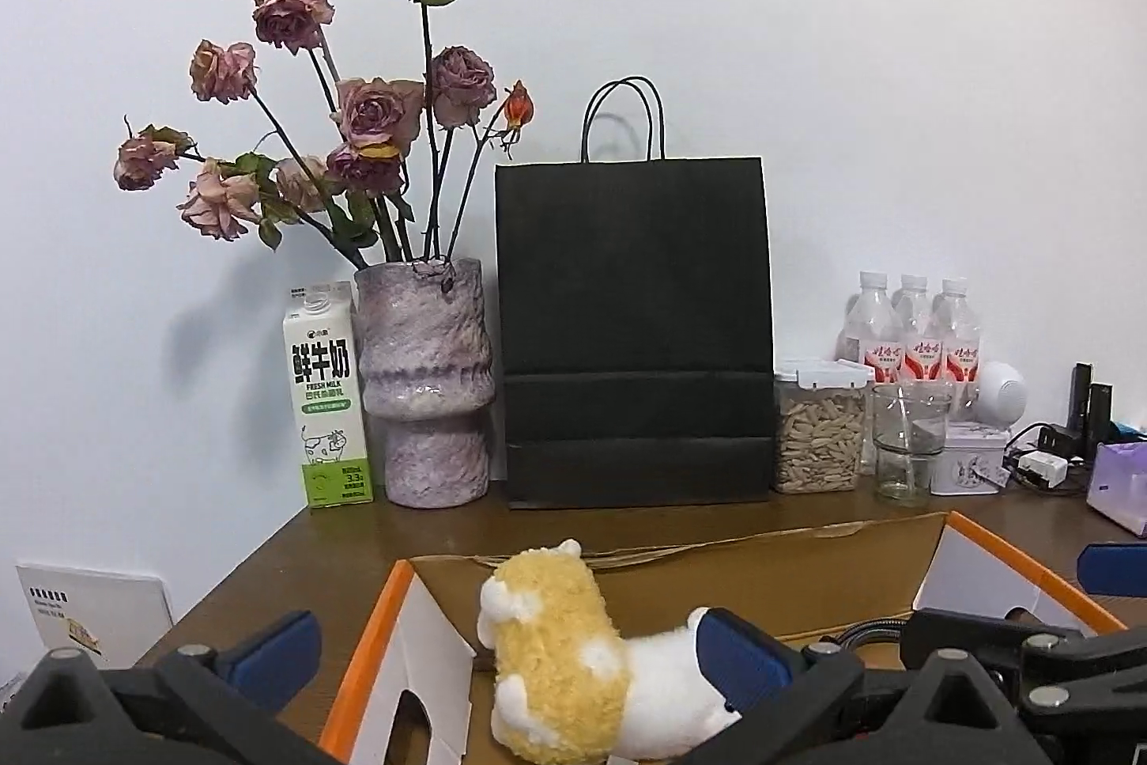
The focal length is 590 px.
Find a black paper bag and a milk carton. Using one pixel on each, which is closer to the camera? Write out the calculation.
Black paper bag: pixel (635, 272), depth ≈ 50.7 cm
Milk carton: pixel (327, 422), depth ≈ 59.1 cm
Compare the depths: 50.7 < 59.1
Answer: black paper bag
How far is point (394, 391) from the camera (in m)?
0.549
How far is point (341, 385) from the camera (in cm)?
58.5
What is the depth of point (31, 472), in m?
0.790
